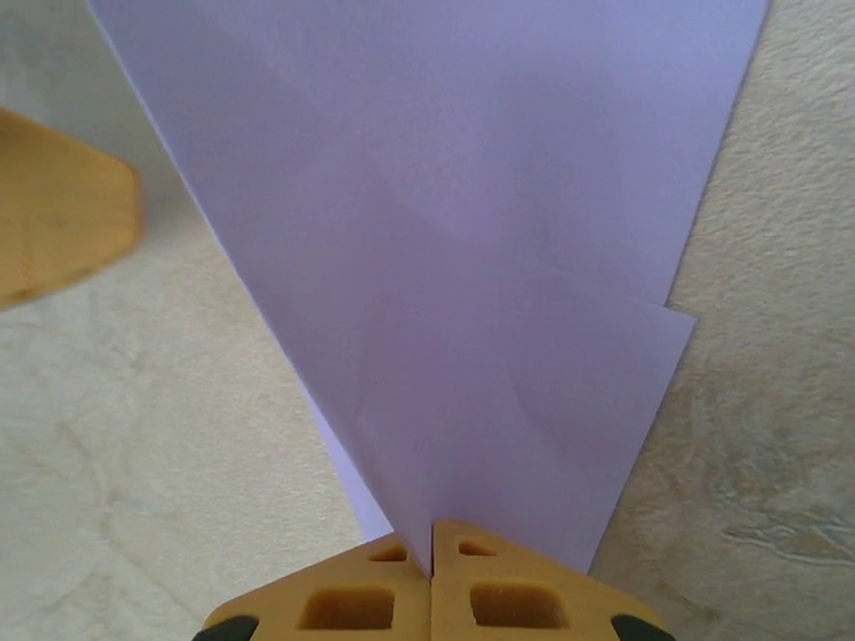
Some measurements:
Are you pointing at the paper near (430, 227) closely enough that the miss is under 0.02 meters? Reply YES or NO. NO.
Does the TCP fall short of the paper near (430, 227) after 0.05 meters along its heading? Reply YES or NO. NO.
